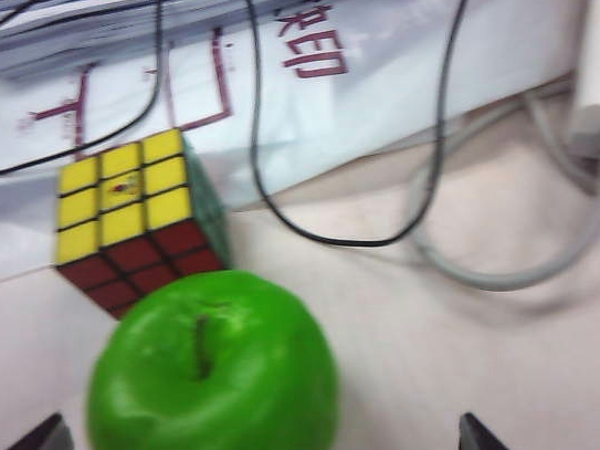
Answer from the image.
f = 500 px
how much further is pixel (365, 311) than pixel (356, 447) from the cam
1: 0.7cm
2: 3.2cm
3: 1.5cm
4: 0.3cm

2: 3.2cm

how much further is pixel (574, 11) than pixel (557, 399) from the cam
1: 3.5cm
2: 1.8cm
3: 6.8cm

3: 6.8cm

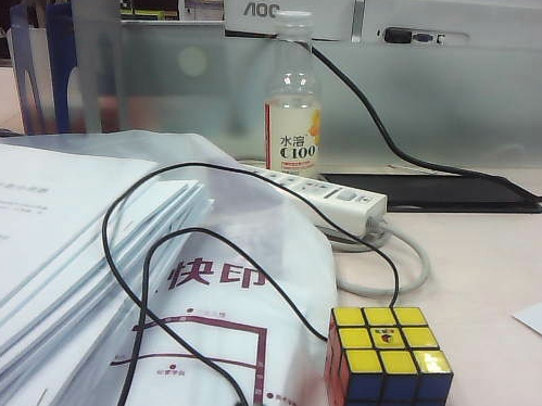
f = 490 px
how much further is pixel (25, 100) than pixel (324, 237) from the cam
1: 6.2cm
2: 13.3cm
3: 19.6cm
4: 9.1cm

2: 13.3cm

how much further is pixel (415, 136) than pixel (87, 368) from the cam
1: 21.2cm
2: 43.2cm

2: 43.2cm

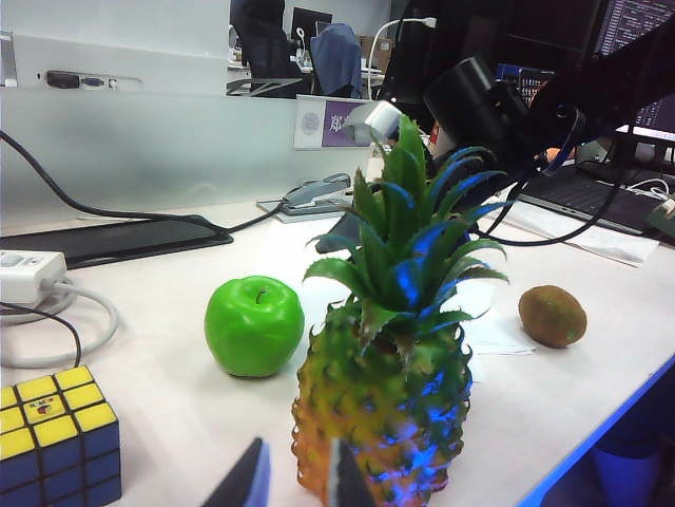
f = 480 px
how much further is pixel (643, 270) than pixel (133, 406) from the cam
1: 38.5cm
2: 65.0cm

1: 38.5cm

how much further is pixel (419, 91) than pixel (130, 436) from the cam
1: 89.3cm
2: 51.8cm
3: 30.0cm

1: 89.3cm

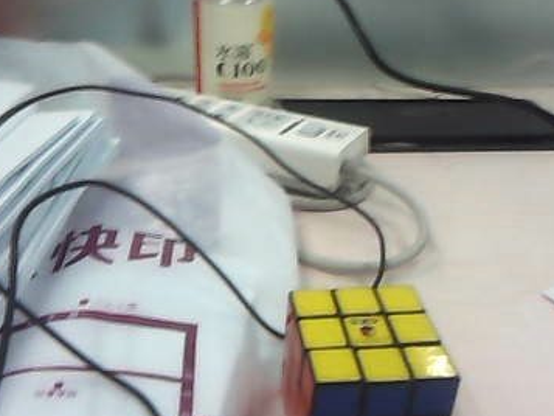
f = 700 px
how much further is pixel (289, 117) than pixel (8, 281) from the cam
1: 20.7cm
2: 80.9cm
3: 40.9cm

1: 20.7cm

how much further is pixel (323, 64) than pixel (145, 315) from the cam
1: 62.0cm
2: 35.8cm

2: 35.8cm

